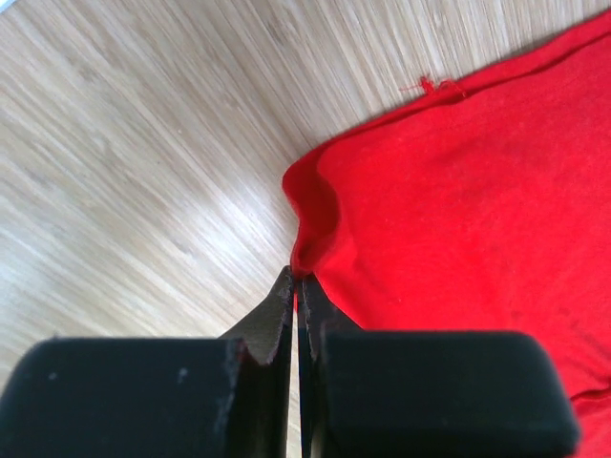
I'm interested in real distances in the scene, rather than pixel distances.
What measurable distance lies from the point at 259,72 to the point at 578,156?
18.6 cm

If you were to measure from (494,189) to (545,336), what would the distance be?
0.562 feet

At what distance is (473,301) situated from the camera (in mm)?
266

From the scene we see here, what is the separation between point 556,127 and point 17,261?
0.290 m

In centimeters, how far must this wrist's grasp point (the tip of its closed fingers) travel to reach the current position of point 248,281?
8.1

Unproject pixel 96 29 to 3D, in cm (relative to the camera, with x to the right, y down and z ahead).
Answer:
(-7.9, -7.6, 14.0)

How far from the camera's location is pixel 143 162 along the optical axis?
17.2cm

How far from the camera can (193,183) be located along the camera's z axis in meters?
0.182

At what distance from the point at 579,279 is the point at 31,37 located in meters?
0.351

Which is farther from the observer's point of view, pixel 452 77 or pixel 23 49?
pixel 452 77

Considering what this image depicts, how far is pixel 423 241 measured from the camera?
22.8 cm

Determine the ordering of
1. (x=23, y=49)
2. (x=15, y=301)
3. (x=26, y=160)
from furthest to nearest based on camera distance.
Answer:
(x=15, y=301)
(x=26, y=160)
(x=23, y=49)

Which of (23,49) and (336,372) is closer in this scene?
(336,372)

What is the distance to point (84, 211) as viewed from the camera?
0.180m

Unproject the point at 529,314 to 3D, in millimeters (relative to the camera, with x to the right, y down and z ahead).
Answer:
(172, 64, 287)

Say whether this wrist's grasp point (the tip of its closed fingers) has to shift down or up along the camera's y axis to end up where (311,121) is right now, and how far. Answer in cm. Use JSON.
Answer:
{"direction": "up", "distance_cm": 6.9}

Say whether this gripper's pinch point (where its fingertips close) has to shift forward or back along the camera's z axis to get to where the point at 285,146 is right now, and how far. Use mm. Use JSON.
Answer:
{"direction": "forward", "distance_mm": 31}

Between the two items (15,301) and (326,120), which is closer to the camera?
(326,120)

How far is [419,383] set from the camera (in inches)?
1.24

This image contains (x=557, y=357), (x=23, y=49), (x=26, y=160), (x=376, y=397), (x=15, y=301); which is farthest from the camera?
(x=557, y=357)

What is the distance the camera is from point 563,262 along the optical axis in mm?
262

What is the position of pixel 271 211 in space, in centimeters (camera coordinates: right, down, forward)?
(-1.8, -1.0, 19.9)

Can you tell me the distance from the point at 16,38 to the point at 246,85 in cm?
8.5

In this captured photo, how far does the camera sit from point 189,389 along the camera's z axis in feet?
0.101

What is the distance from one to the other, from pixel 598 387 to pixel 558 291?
173mm

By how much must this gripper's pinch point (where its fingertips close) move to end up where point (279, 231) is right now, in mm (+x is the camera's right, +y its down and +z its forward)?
(-12, -18, 58)

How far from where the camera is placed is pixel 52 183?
17.0 centimetres
